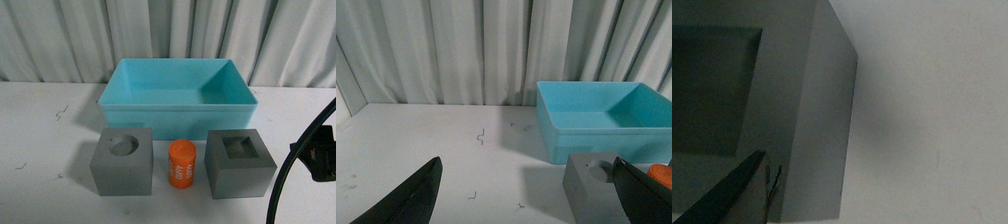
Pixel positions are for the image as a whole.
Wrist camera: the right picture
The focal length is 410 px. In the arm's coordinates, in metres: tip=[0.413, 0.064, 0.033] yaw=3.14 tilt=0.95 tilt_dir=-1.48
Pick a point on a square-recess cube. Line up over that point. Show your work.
Square-recess cube: pixel (711, 99)
Where the gripper would land: (929, 200)
Offset right in the image ≈ -0.085 m
Offset up in the image ≈ 0.033 m
Image right, in the arm's axes = (cos(yaw), sin(yaw)) = (cos(3.14), sin(3.14)) = (-1.000, 0.002)
Image up, in the arm's axes = (-sin(yaw), cos(yaw)) = (-0.002, -1.000)
Move = offset right × image right + offset up × image up = -0.085 × (-1.000, 0.002) + 0.033 × (-0.002, -1.000) = (0.085, -0.033) m
New position = tip + move = (0.413, 0.064) + (0.085, -0.033) = (0.498, 0.031) m
Length of the move = √(0.085² + (-0.033)²) = 0.091 m
Lined up already (within 0.02 m)? 0.091 ≥ 0.02, so no
